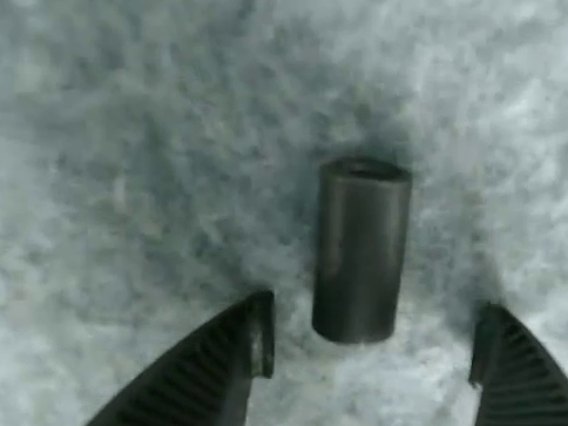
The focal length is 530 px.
How far is the surface at [522, 266] from where the picture was taken? -> Around 0.107 meters.
What's the depth of the surface at [58, 274] in this frame? -> About 0.120 meters.
How far from the surface at [155, 218] is the surface at [288, 160]? -> Straight line: 0.031 meters.
For this image, determine the depth of the surface at [155, 218]. -> Depth: 0.113 meters.
Nearer to camera: the surface at [28, 397], or the surface at [543, 372]? -> The surface at [543, 372] is nearer.
How far is the surface at [408, 135] from me, looking through this camera? -> The surface at [408, 135] sits about 0.102 meters away.
How far is the surface at [288, 160] from where the picture was taken? -> Depth: 0.106 meters.
